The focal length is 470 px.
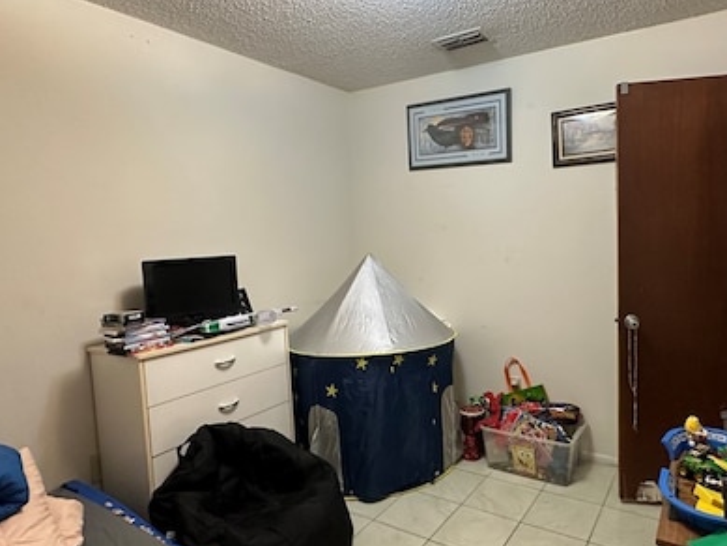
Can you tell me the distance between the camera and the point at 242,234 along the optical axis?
2745mm

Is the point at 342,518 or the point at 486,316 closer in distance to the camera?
the point at 342,518

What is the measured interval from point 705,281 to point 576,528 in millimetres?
1230

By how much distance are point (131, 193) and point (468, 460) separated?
7.32 ft

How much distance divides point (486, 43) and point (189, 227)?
1.82 m

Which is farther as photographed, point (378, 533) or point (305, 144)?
point (305, 144)

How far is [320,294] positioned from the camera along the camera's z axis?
3.22m

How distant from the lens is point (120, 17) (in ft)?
7.36

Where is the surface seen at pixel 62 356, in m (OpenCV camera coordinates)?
(-1.18, 0.33, 2.12)

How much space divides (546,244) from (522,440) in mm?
1102

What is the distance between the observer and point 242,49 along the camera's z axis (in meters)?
2.65

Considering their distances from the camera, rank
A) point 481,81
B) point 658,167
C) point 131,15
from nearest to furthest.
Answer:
point 658,167
point 131,15
point 481,81

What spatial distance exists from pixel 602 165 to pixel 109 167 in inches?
93.5

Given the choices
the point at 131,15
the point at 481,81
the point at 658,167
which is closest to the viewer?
the point at 658,167

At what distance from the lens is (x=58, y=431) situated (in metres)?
2.11

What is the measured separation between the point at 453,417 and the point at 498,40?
6.91 feet

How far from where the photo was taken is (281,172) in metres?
2.96

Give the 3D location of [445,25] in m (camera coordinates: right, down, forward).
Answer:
(0.42, -1.22, 2.25)

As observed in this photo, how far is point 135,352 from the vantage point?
6.50ft

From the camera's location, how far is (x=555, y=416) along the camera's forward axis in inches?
98.5

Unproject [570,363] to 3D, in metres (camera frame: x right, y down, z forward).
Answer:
(1.21, 0.52, 2.56)

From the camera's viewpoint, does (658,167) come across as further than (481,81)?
No

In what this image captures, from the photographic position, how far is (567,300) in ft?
8.36
